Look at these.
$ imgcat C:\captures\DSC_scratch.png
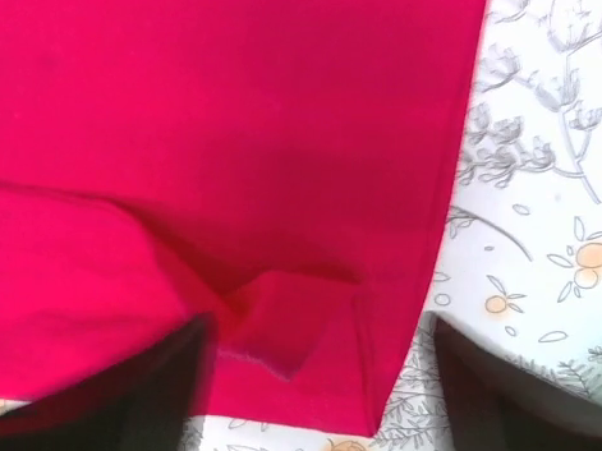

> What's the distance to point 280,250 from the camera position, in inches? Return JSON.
{"estimate_in": 8.3}
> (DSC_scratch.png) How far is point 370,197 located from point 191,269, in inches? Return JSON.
{"estimate_in": 3.3}
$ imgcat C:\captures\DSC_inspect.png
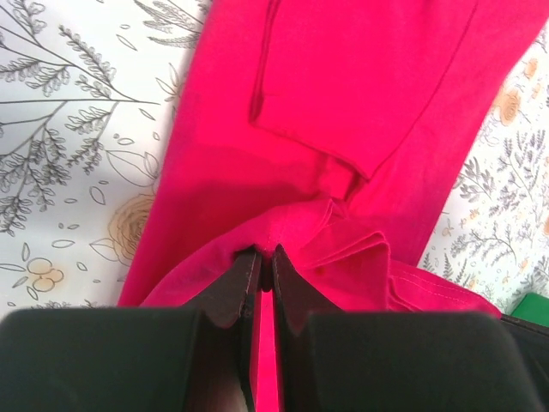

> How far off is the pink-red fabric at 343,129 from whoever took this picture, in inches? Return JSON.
{"estimate_in": 7.7}
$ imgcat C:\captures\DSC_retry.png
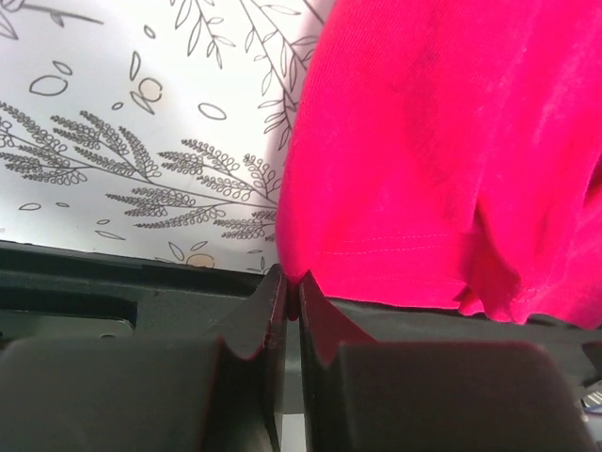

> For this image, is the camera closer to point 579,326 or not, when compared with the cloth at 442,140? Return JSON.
{"estimate": false}
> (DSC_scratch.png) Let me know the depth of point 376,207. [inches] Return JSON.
{"estimate_in": 7.9}
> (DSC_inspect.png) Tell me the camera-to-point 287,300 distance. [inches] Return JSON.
{"estimate_in": 3.3}
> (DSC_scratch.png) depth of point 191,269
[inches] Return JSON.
{"estimate_in": 8.7}
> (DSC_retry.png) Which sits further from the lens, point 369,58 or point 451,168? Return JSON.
{"estimate": "point 451,168"}
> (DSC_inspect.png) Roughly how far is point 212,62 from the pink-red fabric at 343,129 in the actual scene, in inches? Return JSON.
{"estimate_in": 3.3}
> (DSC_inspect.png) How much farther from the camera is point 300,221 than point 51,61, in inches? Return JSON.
{"estimate_in": 1.7}
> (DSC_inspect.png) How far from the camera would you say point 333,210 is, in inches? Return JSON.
{"estimate_in": 8.3}
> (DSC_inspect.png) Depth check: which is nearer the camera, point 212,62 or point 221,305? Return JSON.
{"estimate": "point 221,305"}
